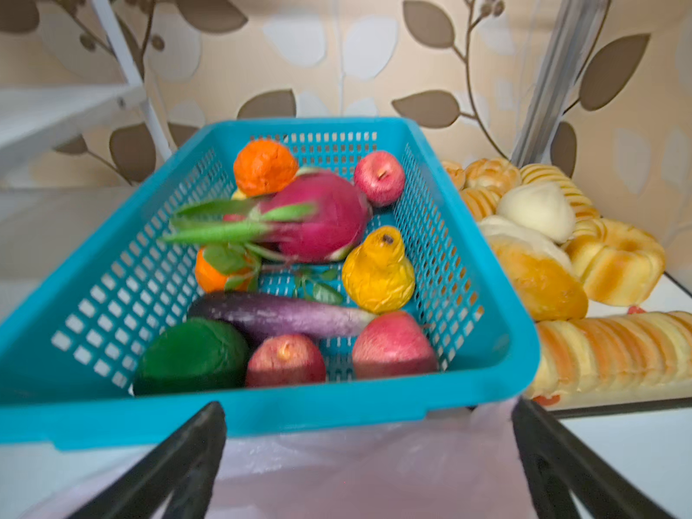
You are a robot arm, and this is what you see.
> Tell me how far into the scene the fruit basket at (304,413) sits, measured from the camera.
12.1cm
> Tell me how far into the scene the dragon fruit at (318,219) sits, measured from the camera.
26.1cm
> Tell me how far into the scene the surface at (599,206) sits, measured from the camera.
35.9cm
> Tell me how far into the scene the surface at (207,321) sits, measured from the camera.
21.5cm
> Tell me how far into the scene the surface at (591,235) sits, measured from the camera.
27.4cm
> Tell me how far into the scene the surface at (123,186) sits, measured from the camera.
53.1cm
